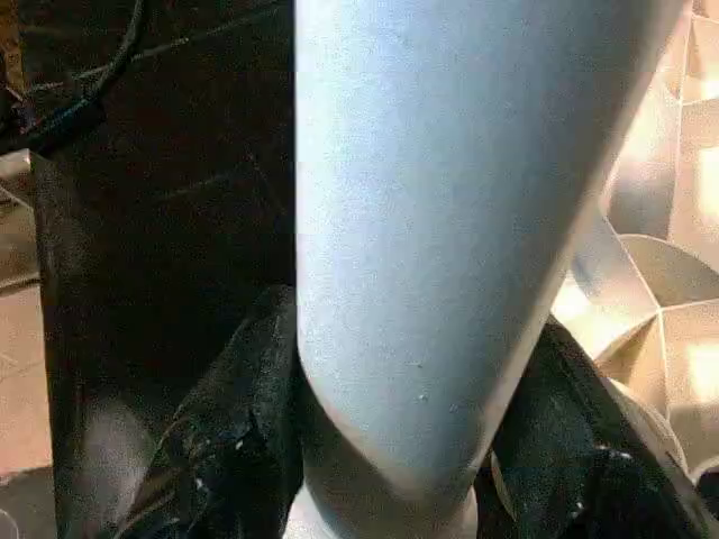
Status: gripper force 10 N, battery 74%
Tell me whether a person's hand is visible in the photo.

No, there is no person's hand in view.

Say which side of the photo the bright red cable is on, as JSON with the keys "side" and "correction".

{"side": "left", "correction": "The cable is black, not bright red."}

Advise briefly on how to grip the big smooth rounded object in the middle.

Grip evenly from opposite sides

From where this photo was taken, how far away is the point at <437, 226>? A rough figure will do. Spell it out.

Five centimetres

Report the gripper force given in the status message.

10 N

